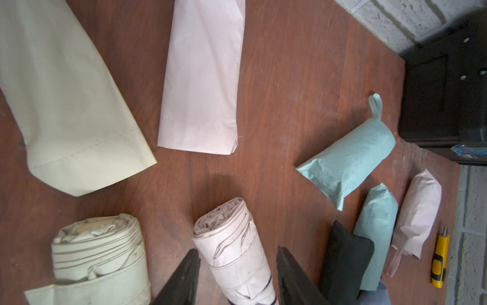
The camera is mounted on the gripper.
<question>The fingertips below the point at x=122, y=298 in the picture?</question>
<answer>no</answer>
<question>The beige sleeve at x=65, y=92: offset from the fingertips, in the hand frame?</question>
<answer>left 12.8 cm, then up 7.1 cm, then forward 7.0 cm</answer>
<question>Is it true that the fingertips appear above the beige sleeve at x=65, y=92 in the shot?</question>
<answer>no</answer>
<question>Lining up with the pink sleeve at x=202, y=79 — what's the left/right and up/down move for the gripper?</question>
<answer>left 3.9 cm, then up 7.5 cm</answer>
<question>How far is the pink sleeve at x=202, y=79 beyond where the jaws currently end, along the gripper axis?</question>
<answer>approximately 13.3 cm</answer>
